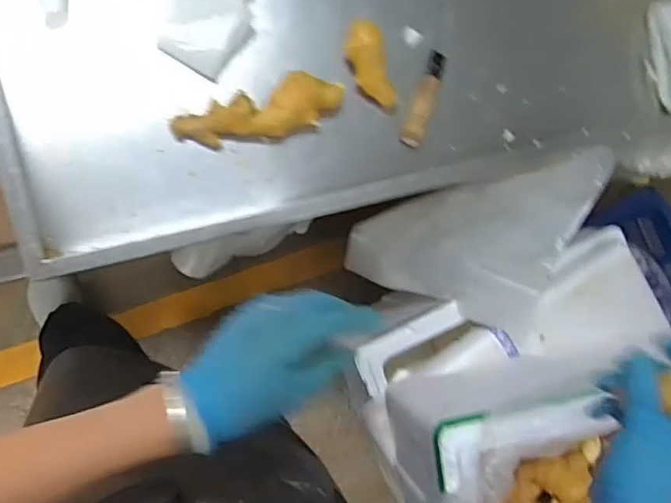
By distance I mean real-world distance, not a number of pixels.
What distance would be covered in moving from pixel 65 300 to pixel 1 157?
734mm

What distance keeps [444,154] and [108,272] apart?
2.897 ft

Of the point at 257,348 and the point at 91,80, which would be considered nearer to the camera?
the point at 257,348

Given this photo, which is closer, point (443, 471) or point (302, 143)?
point (443, 471)

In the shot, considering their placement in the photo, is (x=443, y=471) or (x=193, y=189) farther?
(x=193, y=189)

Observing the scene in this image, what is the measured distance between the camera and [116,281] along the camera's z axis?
1.282m

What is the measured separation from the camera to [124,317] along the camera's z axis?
4.248 ft

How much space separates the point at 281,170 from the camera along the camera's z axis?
2.106ft

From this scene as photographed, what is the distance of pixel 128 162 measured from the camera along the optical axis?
1.987 ft

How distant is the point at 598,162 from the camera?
2.562 ft

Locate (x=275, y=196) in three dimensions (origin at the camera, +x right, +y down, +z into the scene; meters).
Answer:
(-0.066, -0.061, 0.640)

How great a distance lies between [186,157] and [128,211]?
0.083 metres

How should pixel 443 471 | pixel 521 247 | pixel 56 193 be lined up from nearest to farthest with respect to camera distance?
pixel 443 471 < pixel 56 193 < pixel 521 247

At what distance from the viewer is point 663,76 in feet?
2.330

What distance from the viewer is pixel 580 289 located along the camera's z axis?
0.815 meters

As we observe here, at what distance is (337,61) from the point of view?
0.637m

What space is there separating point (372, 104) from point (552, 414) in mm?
370

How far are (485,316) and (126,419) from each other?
522mm

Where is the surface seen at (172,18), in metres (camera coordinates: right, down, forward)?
(-0.175, -0.251, 0.621)

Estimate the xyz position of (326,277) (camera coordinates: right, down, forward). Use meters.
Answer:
(-0.020, 0.061, 1.352)

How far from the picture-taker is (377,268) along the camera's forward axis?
0.832 m

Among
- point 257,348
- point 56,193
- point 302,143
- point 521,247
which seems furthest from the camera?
point 521,247

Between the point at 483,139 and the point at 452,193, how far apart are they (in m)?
0.104
